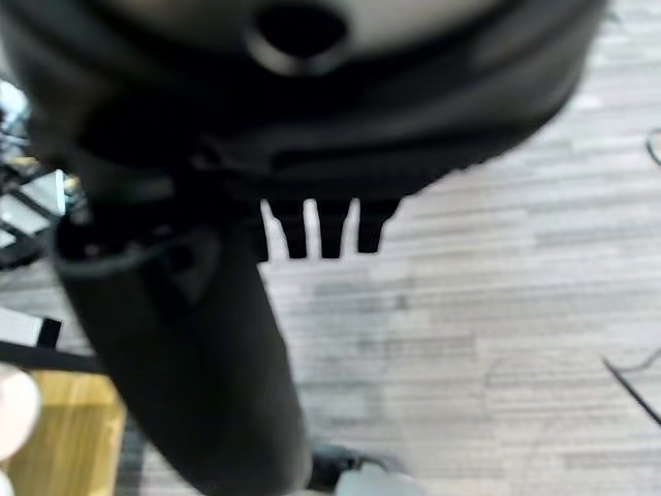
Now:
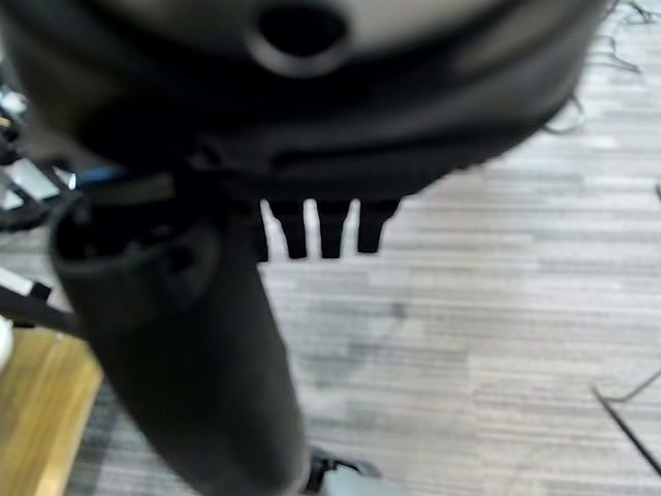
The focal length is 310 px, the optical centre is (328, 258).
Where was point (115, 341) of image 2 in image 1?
on the gripper
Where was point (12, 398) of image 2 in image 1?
[44, 438]
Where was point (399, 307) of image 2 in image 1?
[402, 299]
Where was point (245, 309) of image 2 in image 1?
on the gripper
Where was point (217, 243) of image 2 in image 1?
on the gripper
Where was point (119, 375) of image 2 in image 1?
on the gripper
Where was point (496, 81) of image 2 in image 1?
on the gripper
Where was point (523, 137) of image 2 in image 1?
on the gripper
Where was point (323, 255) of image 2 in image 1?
on the gripper
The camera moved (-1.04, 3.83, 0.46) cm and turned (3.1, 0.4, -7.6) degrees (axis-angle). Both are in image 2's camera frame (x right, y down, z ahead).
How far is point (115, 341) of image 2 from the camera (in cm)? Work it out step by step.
Same point in image 1: it moves with the camera, so can't triangulate
Depth ≈ 6.8 cm
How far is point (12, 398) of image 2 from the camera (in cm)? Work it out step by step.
Same point in image 1: (44, 438)
Lens distortion: small
Corrected for the turn = (44, 438) rotated by (-3.1, -0.4, 7.6) degrees = (8, 421)
Disparity in y = 421 - 398 = 23 px
Pixels from centre = 421 - 258 = 163 px
Depth = (focal length * move down - pixels from centre * move ahead) / disparity = (310 * 3.83 - 163 * 0.46) / 23 = (1187.3 - 74.98) / 23 = 1112.32 / 23 = 48.4 cm
